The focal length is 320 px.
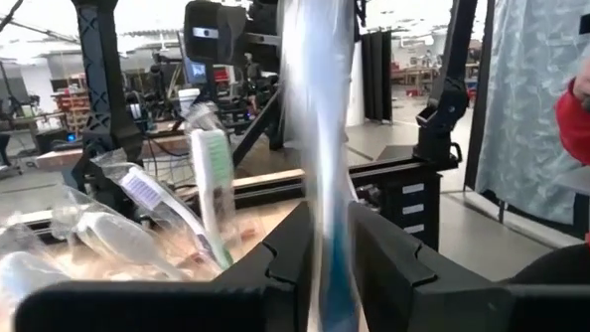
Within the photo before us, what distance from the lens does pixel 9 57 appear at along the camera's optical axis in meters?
3.95

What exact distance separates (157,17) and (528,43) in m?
3.42

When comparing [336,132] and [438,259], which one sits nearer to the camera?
[438,259]

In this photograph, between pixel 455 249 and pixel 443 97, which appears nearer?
pixel 443 97

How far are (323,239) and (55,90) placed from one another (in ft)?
16.79

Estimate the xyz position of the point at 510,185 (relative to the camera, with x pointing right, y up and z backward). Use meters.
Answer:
(1.541, -0.139, -2.245)

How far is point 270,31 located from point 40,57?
493.5cm

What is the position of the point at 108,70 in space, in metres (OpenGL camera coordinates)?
(-0.277, 0.143, -0.482)

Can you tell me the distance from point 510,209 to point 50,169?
2782mm

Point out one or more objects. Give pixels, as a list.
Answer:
- upright wrapped toothbrush [321,133]

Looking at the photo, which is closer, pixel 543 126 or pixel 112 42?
pixel 112 42

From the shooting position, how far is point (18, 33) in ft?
12.79

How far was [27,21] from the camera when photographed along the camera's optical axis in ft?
12.65

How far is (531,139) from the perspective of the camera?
2053 mm

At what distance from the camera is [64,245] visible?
495 millimetres

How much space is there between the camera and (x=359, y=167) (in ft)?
2.17

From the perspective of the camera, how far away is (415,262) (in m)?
0.07

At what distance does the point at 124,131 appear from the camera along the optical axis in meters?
0.51
